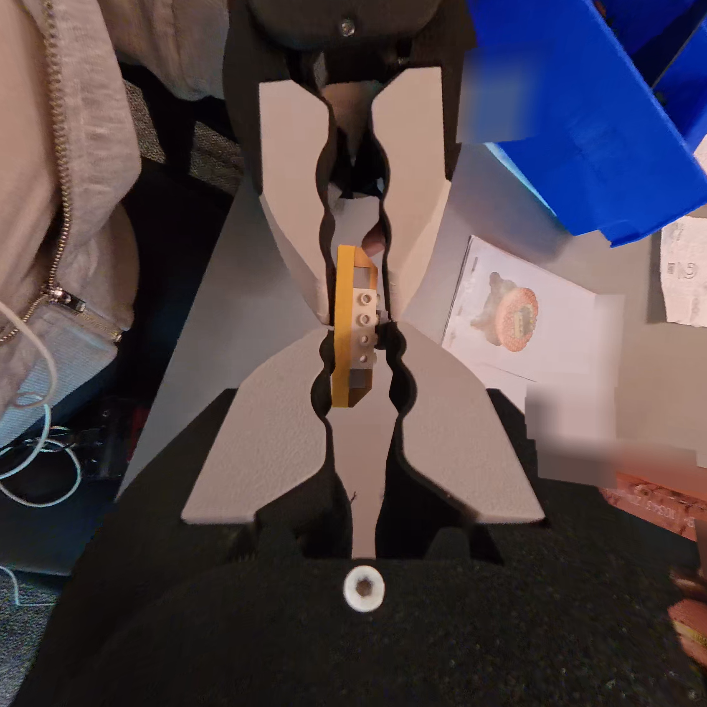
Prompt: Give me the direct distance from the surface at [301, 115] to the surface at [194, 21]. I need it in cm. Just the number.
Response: 12.6

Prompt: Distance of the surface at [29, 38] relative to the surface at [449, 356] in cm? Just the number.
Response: 18.4

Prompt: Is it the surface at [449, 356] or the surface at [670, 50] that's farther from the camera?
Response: surface at [670, 50]

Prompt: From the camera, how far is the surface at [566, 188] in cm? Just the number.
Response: 26.1

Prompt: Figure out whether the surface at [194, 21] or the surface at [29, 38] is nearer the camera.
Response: surface at [29, 38]

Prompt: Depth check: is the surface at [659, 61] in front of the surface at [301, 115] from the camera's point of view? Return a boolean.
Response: False

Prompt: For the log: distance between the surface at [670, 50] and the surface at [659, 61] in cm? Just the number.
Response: 0.9

